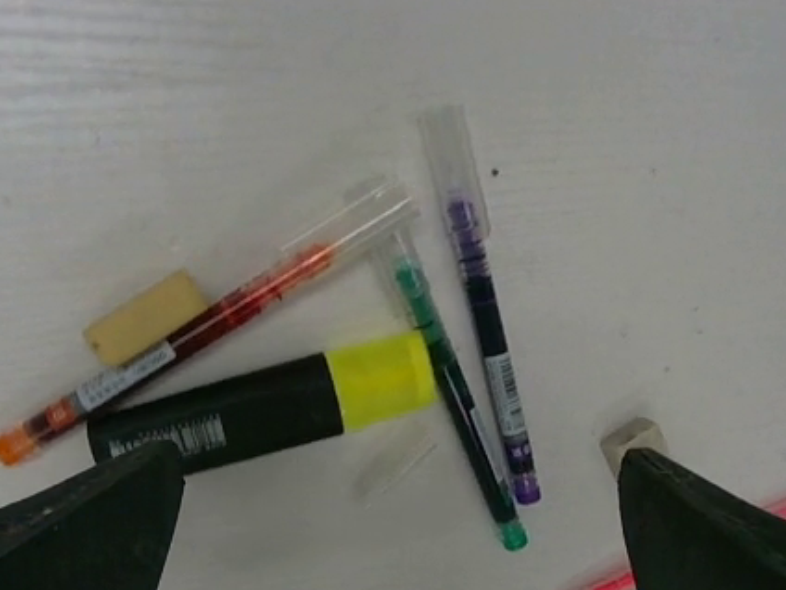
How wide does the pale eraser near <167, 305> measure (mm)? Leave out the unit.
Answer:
13
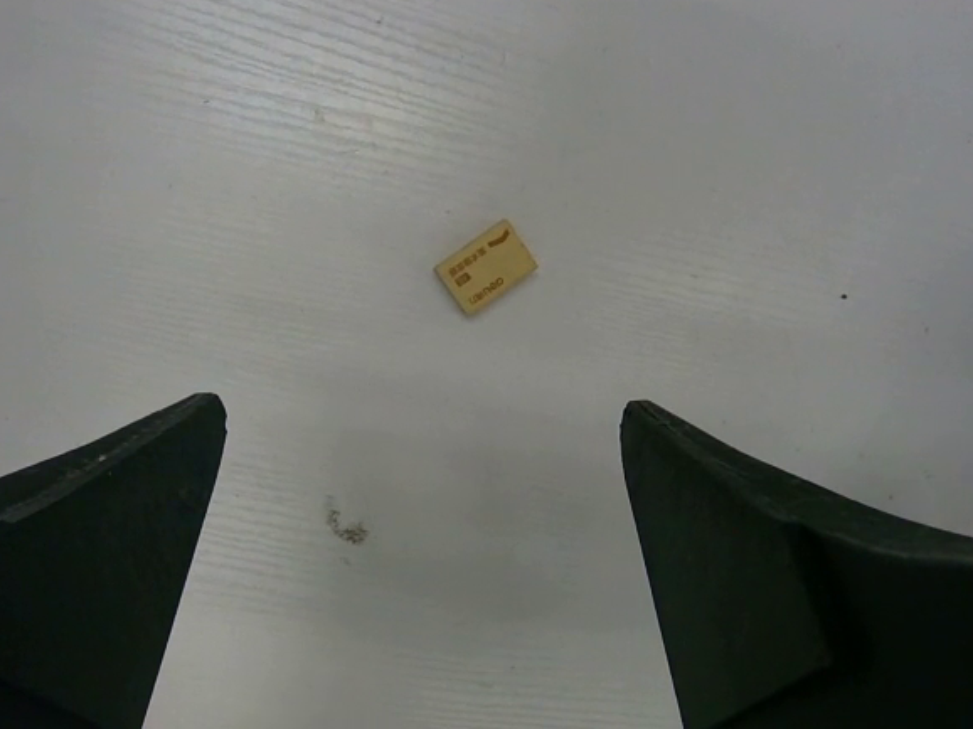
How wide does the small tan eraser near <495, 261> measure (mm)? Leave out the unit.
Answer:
22
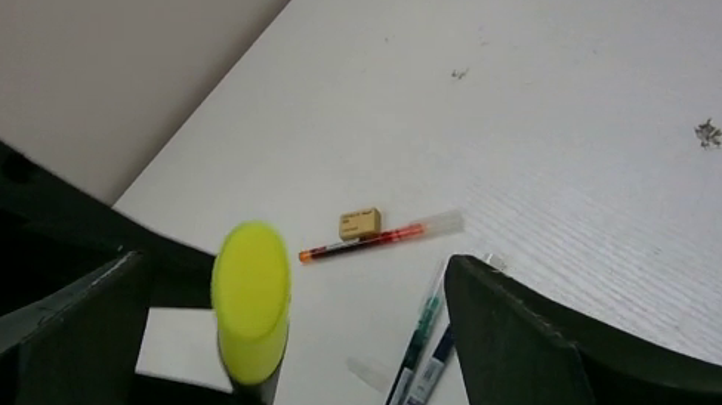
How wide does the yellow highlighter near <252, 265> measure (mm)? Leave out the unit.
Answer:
14
